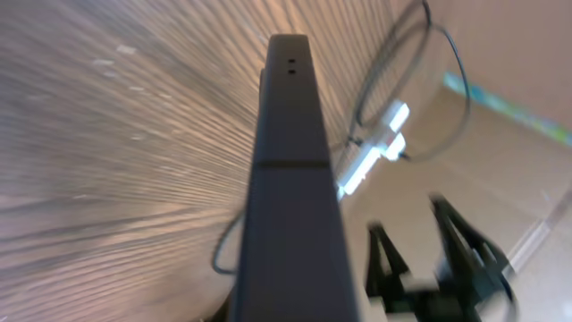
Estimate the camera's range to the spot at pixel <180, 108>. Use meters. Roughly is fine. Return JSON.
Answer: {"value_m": 0.17}
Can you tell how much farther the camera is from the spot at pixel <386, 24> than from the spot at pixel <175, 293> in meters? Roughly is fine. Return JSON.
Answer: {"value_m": 0.26}
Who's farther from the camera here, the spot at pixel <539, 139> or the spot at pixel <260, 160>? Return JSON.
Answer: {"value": "spot at pixel <539, 139>"}
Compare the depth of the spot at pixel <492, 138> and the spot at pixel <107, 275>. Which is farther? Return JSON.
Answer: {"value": "spot at pixel <492, 138>"}
